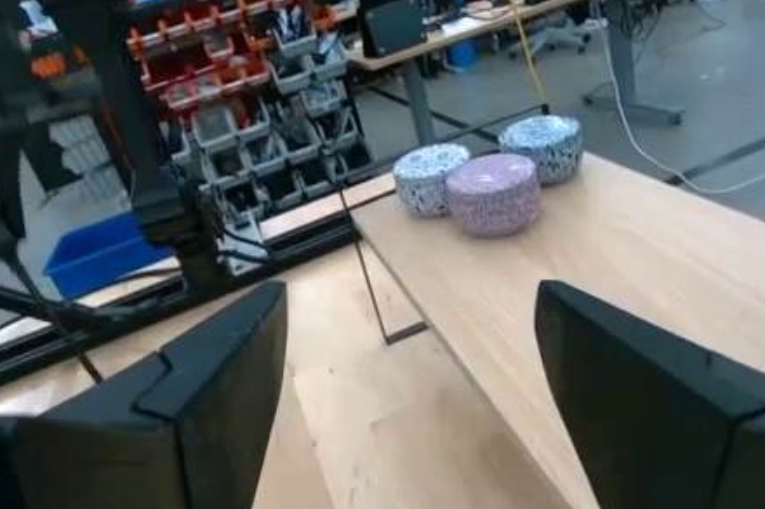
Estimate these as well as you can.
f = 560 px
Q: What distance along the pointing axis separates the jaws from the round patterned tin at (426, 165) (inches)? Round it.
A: approximately 13 inches
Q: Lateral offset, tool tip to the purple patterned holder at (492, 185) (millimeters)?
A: 78 millimeters to the right
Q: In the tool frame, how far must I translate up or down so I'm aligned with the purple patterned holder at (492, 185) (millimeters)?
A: 61 millimeters down
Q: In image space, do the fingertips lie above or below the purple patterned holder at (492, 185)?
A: below
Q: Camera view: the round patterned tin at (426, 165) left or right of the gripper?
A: right
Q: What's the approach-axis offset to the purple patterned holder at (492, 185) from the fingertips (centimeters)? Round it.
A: approximately 26 centimeters
